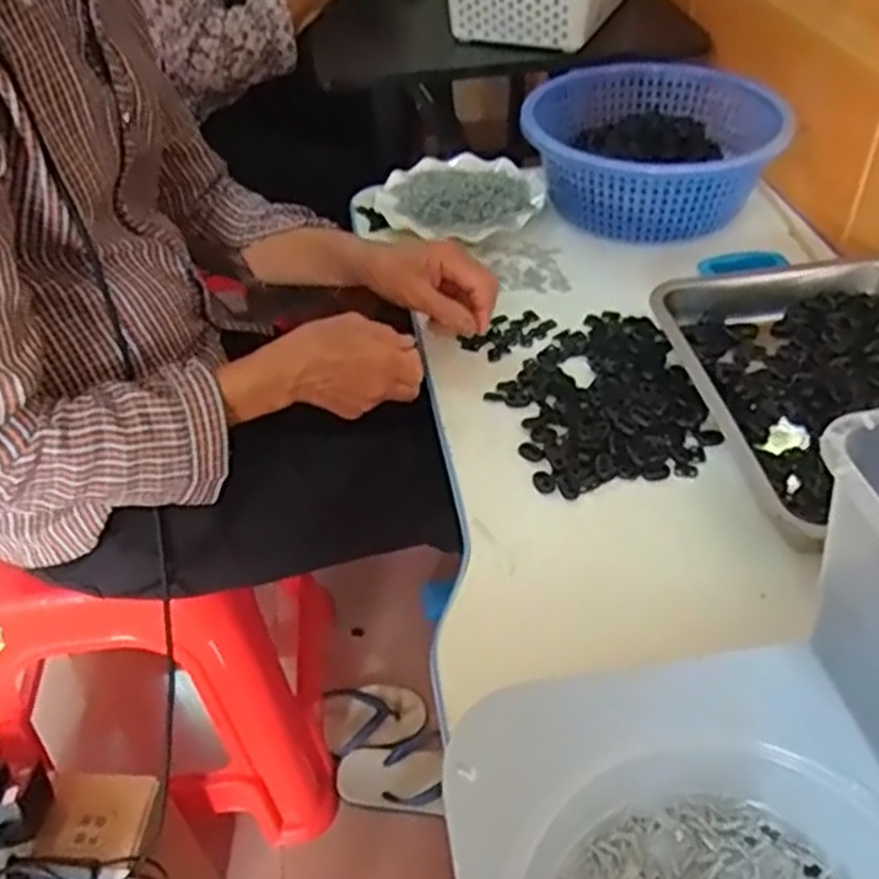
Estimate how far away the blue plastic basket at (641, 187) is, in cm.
94.0
